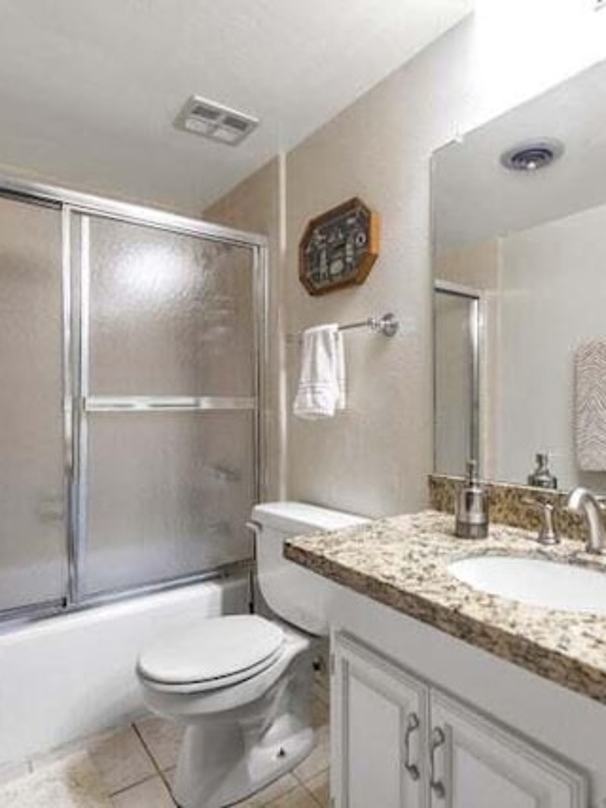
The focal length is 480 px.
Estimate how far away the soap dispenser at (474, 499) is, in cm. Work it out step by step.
Endpoints: (471, 459), (471, 539)
Actual size ≈ 18.1 cm
Apparent size = 539 − 459 = 80 px
Distance = focal length × actual size / apparent size = 480 × 18.1 / 80 = 108.6 cm
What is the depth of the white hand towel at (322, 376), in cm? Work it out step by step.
Endpoints: (320, 324), (320, 418)
Actual size ≈ 31.4 cm
Apparent size = 418 − 324 = 94 px
Distance = focal length × actual size / apparent size = 480 × 31.4 / 94 = 160.3 cm
